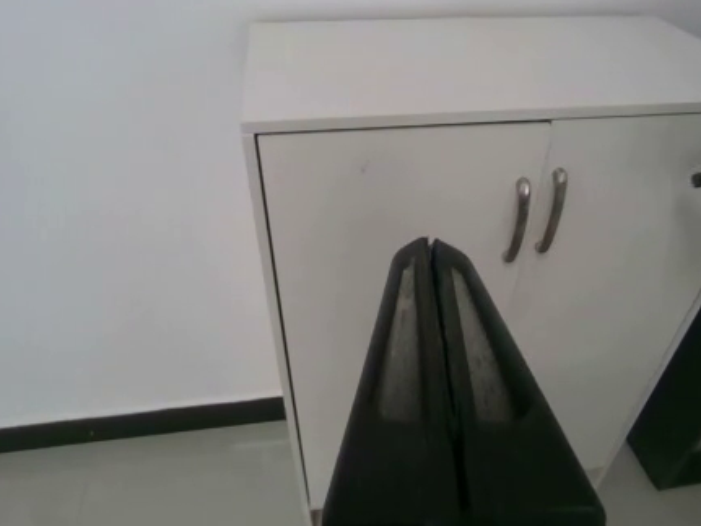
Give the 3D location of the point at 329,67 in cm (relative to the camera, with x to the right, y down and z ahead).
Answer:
(-1.8, -16.7, 46.2)

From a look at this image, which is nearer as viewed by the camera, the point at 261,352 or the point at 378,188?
the point at 378,188

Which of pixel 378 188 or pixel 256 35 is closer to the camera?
pixel 378 188

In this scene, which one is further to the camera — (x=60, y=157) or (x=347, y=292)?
(x=60, y=157)

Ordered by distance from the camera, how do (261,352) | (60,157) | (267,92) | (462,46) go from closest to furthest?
(267,92) < (462,46) < (60,157) < (261,352)

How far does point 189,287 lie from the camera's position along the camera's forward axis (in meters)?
0.814

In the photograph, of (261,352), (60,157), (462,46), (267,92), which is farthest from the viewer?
(261,352)

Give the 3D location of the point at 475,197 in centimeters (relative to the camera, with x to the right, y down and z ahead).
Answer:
(10.5, -5.4, 44.1)

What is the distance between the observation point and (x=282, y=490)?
92.9 centimetres

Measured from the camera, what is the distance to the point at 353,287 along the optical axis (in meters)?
0.485

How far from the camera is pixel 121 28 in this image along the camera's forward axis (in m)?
0.597

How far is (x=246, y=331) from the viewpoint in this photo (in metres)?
0.884

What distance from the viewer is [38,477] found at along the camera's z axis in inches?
37.61

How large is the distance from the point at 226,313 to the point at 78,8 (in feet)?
1.469

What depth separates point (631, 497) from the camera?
2.999 ft

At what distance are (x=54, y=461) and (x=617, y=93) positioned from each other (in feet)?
3.456

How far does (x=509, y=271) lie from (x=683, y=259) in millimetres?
203

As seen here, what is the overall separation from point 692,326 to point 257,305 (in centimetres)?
68.2

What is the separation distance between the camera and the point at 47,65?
0.612 meters

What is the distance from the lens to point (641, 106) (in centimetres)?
41.6

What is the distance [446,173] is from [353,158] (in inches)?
3.01

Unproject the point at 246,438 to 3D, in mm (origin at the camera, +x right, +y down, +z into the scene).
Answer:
(-194, 329, 999)

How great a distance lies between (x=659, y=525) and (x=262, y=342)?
763mm
